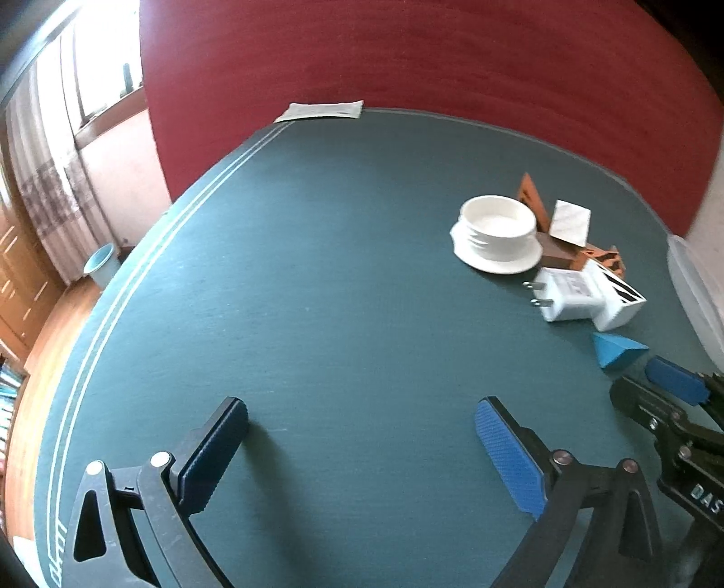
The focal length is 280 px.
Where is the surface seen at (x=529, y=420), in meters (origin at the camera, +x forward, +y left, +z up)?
(0.110, -0.079, -0.049)

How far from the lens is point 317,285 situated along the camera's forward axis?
15.7 centimetres

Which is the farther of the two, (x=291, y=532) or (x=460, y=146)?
(x=460, y=146)

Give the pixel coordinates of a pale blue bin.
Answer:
[102, 265]

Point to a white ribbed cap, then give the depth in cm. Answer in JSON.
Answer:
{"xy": [498, 233], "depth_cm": 14.9}

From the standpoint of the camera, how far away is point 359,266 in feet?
0.544

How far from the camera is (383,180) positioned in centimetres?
23.5

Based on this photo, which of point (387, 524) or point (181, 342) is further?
point (181, 342)

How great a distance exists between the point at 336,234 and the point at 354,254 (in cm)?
2.5

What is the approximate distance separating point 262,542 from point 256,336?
0.329 feet

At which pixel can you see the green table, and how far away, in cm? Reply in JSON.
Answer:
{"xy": [317, 281], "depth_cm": 15.9}

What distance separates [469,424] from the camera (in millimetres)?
111

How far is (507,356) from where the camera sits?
0.131m

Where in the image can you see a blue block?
(616, 348)

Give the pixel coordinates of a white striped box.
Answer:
[618,301]

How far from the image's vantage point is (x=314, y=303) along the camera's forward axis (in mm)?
149

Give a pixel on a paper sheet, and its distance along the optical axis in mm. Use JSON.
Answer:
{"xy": [321, 111], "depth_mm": 383}

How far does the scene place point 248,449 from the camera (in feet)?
0.340

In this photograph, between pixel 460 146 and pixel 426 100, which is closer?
pixel 460 146

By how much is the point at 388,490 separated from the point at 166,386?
0.121m

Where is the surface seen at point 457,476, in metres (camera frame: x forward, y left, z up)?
(0.098, -0.038, -0.066)

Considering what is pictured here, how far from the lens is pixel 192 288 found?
15.6cm

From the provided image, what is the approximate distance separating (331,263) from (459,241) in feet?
0.283
